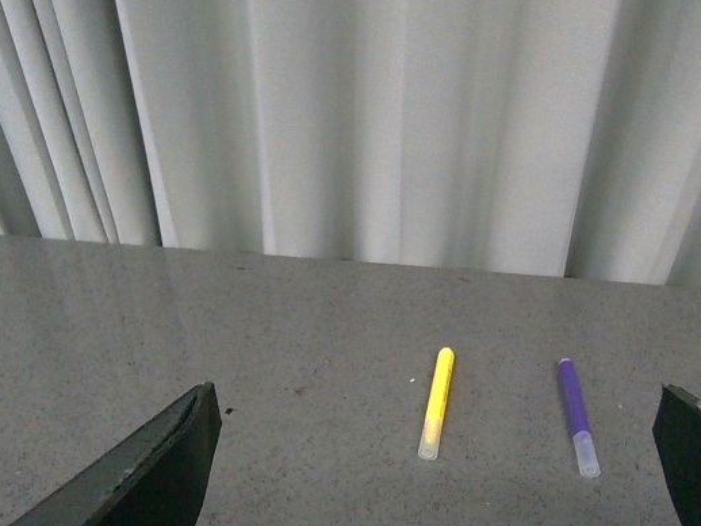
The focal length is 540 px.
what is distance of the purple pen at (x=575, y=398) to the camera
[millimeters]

465 millimeters

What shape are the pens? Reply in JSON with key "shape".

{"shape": "long thin cylinder"}

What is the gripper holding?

Nothing

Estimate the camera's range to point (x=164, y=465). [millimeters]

79 millimeters

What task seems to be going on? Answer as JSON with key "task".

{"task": "probably picking up a pen or marker"}

